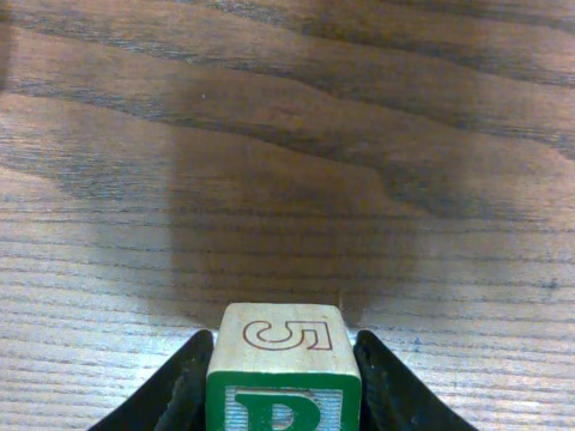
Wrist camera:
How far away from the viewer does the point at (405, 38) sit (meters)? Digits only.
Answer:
0.089
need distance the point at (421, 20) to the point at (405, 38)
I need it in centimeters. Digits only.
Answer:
0.5
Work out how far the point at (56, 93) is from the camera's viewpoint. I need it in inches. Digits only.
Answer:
3.5
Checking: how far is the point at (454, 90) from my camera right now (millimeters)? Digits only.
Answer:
92
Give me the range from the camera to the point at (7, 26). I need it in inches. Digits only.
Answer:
3.4
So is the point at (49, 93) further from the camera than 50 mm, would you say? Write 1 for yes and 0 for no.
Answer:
1
